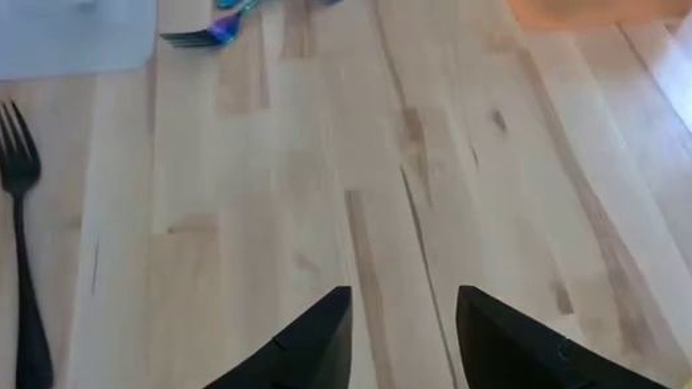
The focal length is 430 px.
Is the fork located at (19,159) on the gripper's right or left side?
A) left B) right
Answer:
A
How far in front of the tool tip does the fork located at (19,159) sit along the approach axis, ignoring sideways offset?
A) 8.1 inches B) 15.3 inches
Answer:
A
